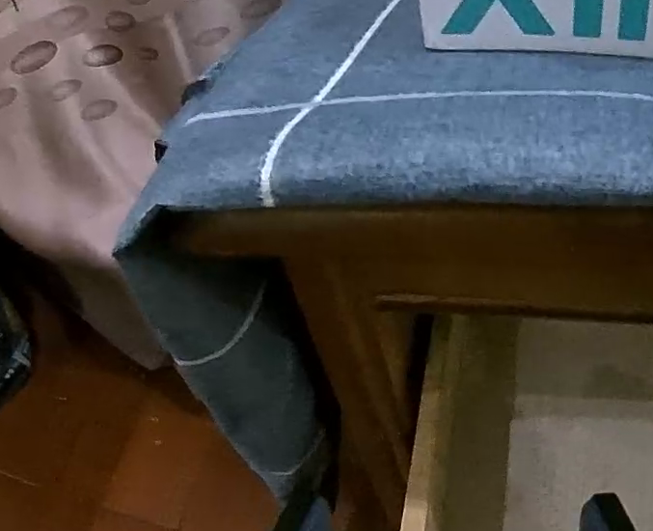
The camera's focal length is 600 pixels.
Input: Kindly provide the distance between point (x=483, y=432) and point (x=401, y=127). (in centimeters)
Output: 23.6 cm
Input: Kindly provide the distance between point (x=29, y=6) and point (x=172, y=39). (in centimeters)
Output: 16.3 cm
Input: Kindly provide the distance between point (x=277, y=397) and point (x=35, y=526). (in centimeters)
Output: 57.8 cm
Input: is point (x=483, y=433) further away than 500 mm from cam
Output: no
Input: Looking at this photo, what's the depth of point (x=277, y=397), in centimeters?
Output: 26.6 cm
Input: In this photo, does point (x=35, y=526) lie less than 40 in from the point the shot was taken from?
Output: yes
